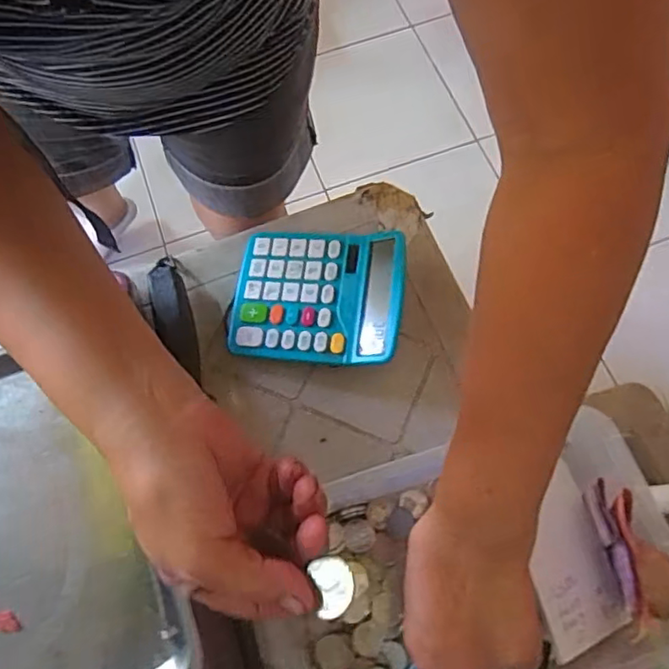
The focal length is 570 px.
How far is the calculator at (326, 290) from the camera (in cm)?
49.1
